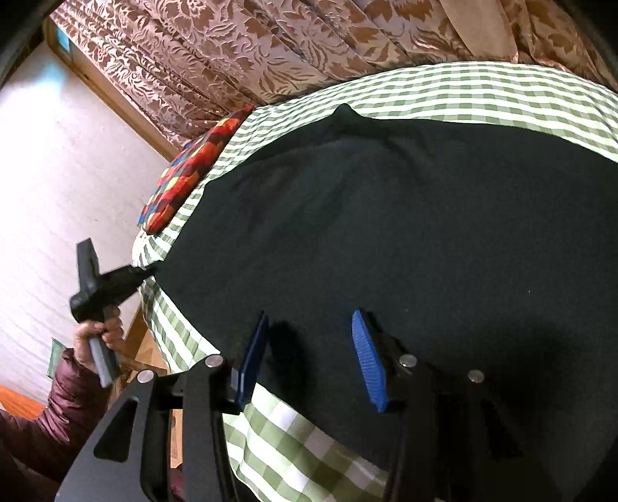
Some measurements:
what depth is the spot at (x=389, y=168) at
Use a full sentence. From the lens, the spot at (x=389, y=168) is about 158 millimetres away.
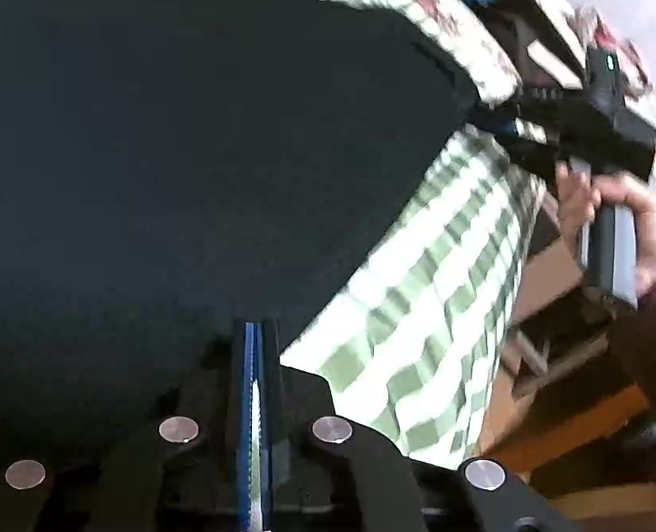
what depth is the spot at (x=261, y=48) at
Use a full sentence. From the lens, the spot at (x=261, y=48) is about 262 millimetres away.
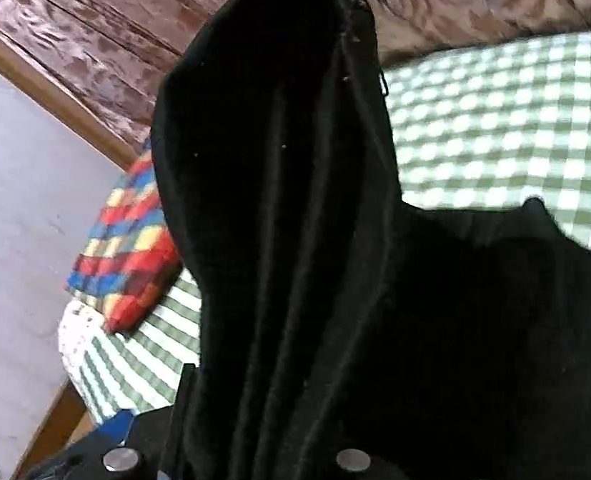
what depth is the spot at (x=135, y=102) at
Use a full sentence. From the lens, the spot at (x=135, y=102) is about 823 millimetres away.
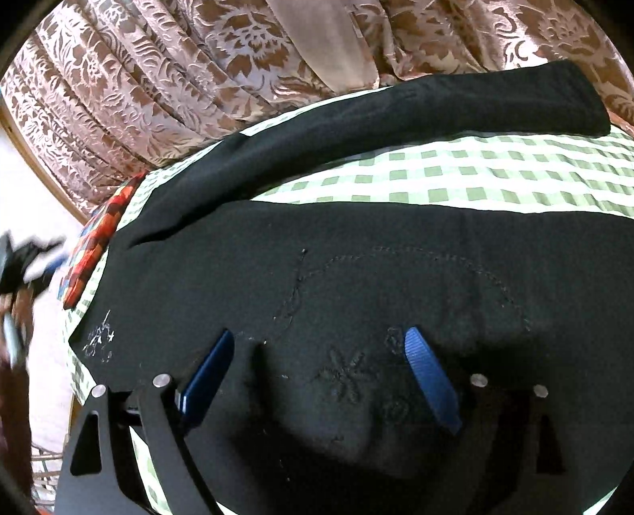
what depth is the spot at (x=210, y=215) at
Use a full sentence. From the lens, the spot at (x=210, y=215) is about 227 millimetres away.
